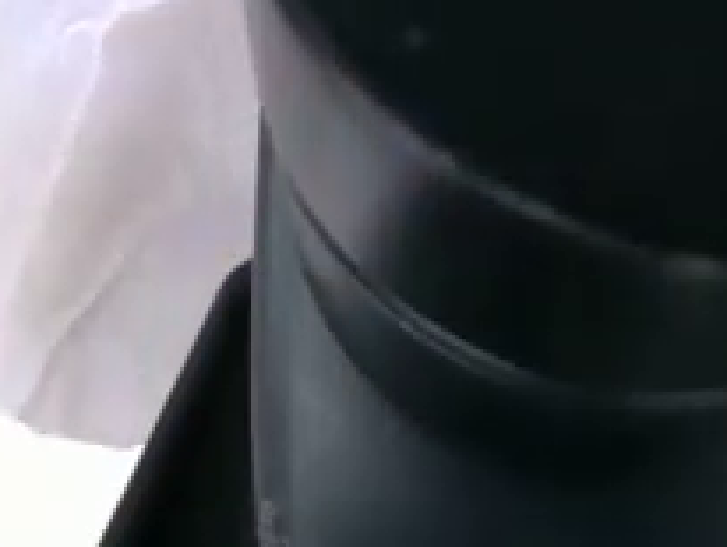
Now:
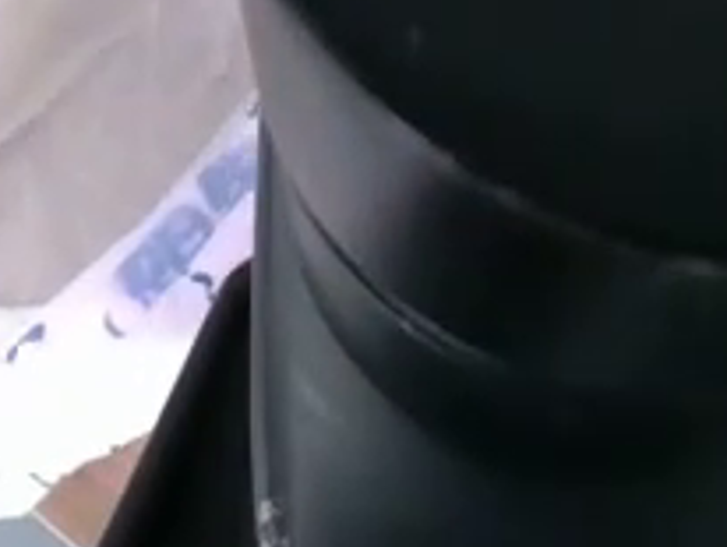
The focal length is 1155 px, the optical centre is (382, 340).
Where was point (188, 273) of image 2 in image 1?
hidden
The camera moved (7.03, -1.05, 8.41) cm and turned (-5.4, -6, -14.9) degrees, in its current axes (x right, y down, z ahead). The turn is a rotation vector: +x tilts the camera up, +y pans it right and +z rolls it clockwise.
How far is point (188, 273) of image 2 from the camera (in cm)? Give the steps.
Same point in image 1: hidden, so can't triangulate
Depth ~ 31.8 cm
